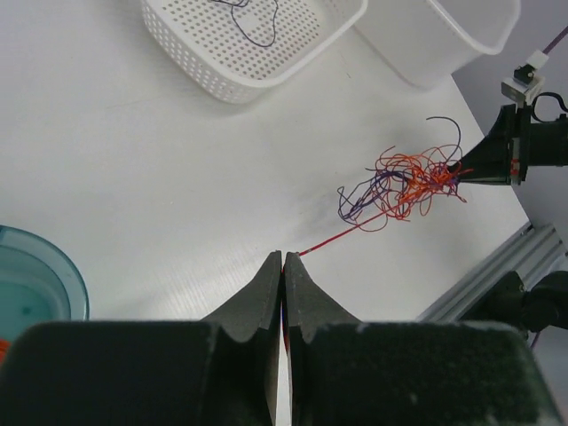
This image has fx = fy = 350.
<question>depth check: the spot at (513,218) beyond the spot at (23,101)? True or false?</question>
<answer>True.</answer>
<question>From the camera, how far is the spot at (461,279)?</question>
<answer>60.0 cm.</answer>
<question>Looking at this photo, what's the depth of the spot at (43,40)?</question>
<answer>42.1 cm.</answer>
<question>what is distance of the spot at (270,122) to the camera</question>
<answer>52.0 cm.</answer>
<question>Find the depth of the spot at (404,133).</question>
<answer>63.2 cm.</answer>
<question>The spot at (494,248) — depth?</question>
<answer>65.9 cm.</answer>
